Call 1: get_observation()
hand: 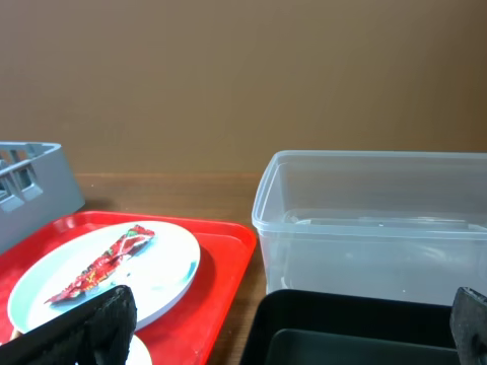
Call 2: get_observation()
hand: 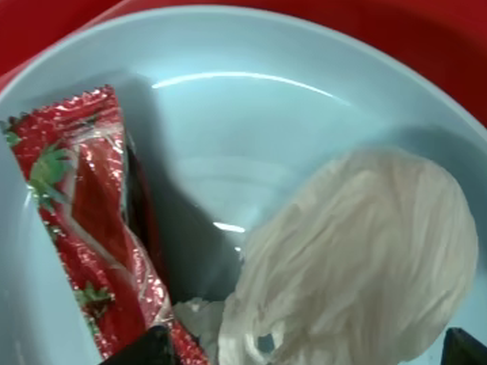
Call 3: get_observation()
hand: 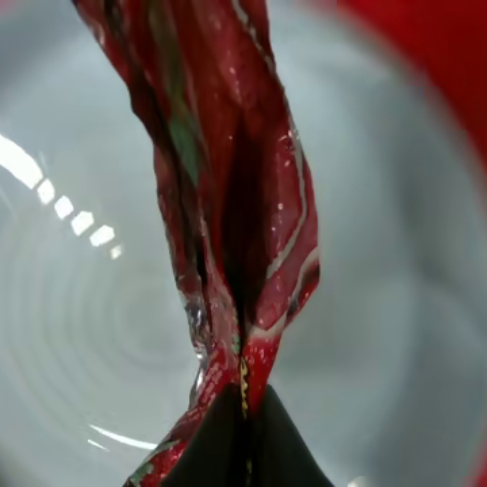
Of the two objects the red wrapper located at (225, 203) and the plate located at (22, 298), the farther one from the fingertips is the plate.
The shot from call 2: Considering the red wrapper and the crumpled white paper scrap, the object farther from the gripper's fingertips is the red wrapper.
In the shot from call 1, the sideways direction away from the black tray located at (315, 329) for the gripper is left.
